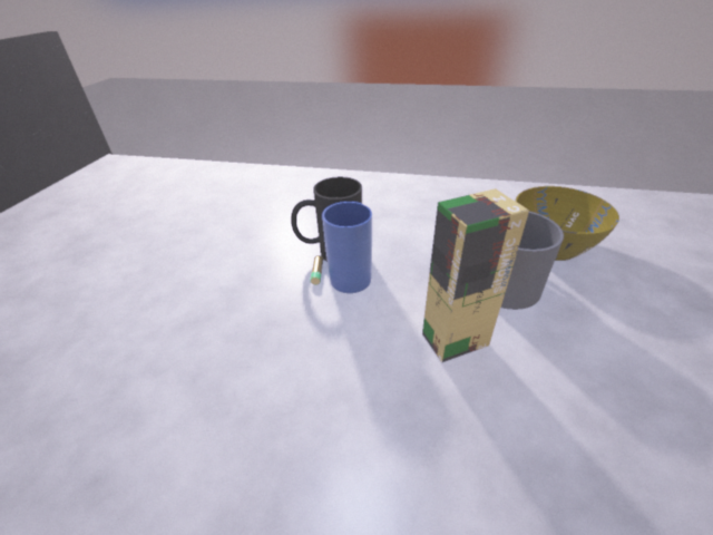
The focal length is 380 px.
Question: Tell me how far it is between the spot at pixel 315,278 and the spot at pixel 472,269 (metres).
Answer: 0.23m

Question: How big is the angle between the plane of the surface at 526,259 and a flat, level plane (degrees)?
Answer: 90°

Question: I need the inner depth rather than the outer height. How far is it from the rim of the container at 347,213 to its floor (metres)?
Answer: 0.10m

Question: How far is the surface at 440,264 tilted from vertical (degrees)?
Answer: 0°

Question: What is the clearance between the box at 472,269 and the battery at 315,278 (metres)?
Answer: 0.16m

